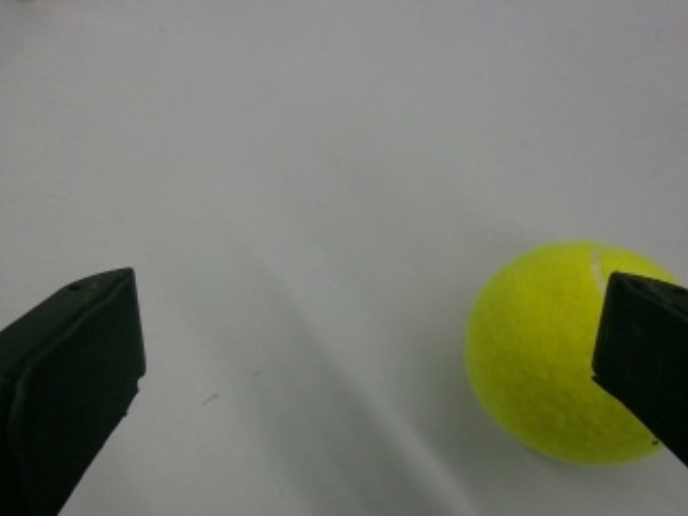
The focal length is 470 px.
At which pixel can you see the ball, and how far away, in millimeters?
(547, 349), 121 millimeters

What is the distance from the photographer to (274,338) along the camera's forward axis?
0.181 meters

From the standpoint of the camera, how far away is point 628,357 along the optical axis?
8.2 centimetres

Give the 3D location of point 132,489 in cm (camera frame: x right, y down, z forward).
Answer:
(-7.4, 8.0, 15.9)

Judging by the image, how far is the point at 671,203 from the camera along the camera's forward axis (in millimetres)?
207

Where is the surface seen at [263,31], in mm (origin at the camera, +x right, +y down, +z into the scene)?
(-44, -124, 253)

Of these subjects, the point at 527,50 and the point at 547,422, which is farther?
the point at 527,50

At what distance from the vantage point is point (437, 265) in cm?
19.5

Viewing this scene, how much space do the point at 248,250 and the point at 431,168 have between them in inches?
3.55

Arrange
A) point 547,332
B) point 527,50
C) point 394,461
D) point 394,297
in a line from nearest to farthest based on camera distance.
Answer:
point 547,332 < point 394,461 < point 394,297 < point 527,50

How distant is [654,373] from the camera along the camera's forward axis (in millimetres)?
77

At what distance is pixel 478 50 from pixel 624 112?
0.255ft

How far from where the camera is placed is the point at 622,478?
161 mm

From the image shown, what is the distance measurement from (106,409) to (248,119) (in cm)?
18.1

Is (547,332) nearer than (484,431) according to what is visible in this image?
Yes

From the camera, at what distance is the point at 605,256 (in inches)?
5.25

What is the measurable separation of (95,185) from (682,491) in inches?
10.20

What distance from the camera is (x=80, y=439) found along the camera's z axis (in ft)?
0.213
